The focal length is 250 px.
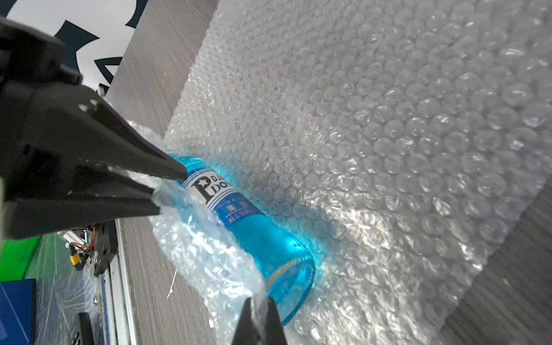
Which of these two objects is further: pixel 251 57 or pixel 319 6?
pixel 251 57

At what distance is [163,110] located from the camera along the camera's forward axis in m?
0.342

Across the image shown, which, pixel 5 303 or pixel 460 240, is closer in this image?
pixel 460 240

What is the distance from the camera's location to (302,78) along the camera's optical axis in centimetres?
18.9

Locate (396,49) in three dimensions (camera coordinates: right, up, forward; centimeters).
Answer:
(7.0, 6.6, 14.8)

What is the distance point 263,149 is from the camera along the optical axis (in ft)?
0.666

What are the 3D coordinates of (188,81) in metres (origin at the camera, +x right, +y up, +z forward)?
(-0.109, 0.105, 0.304)

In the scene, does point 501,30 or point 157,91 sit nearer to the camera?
point 501,30

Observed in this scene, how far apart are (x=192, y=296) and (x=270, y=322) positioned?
0.188 meters

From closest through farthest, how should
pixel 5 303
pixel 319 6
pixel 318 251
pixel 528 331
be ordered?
pixel 528 331 → pixel 318 251 → pixel 319 6 → pixel 5 303

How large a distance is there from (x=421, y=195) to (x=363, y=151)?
0.124ft

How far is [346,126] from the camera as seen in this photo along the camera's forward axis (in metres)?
0.161

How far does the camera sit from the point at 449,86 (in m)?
0.129

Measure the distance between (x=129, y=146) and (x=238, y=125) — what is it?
0.354ft

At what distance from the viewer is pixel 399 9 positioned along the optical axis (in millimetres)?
151

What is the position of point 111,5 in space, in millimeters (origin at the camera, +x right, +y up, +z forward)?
(-342, 325, 498)

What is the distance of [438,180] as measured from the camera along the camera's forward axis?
12.6 cm

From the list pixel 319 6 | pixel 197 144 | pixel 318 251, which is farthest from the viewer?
pixel 197 144

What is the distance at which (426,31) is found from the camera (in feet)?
0.458

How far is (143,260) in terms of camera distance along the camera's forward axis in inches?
12.22

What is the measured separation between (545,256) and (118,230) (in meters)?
0.428

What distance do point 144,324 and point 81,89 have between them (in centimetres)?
24.9

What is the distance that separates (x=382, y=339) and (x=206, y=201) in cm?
12.1
